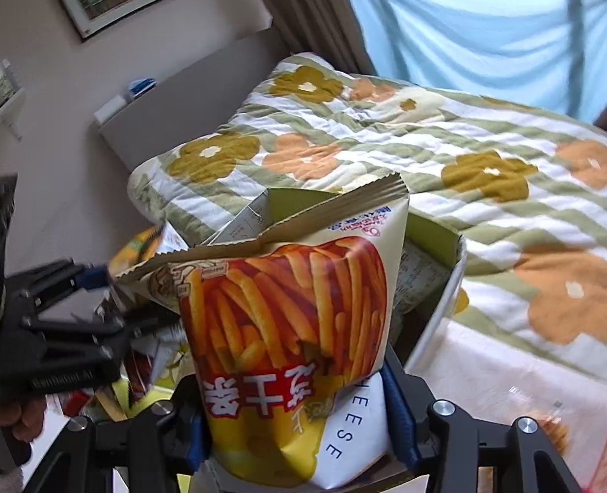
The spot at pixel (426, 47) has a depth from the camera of 1.154 metres.
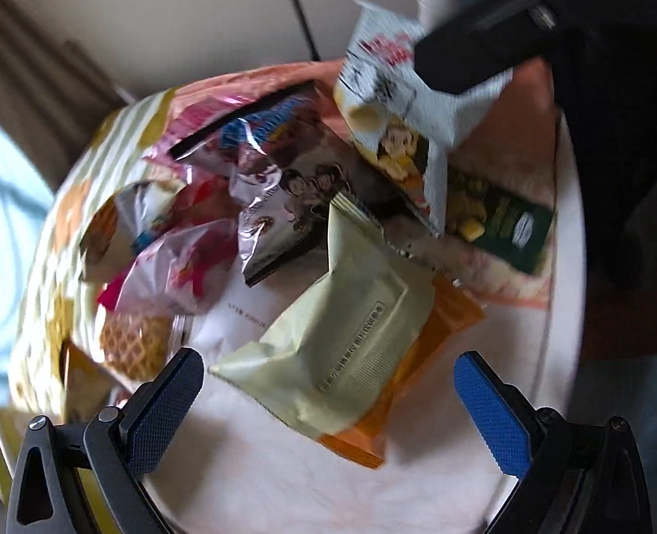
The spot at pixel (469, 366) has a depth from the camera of 0.094 metres.
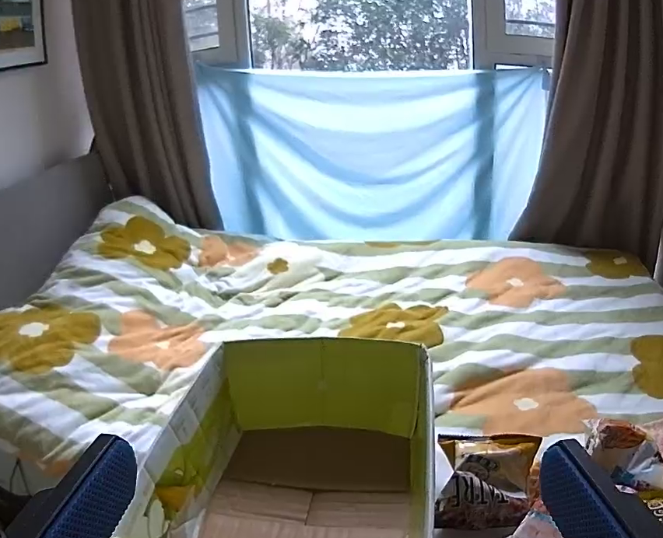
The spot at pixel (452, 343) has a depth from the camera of 1.065 metres.
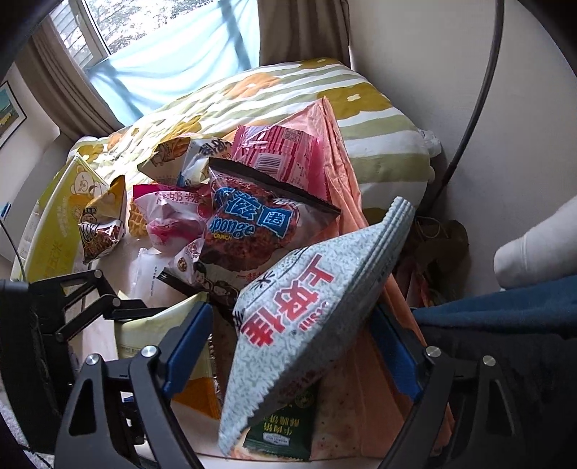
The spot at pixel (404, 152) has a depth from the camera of 0.478 metres.
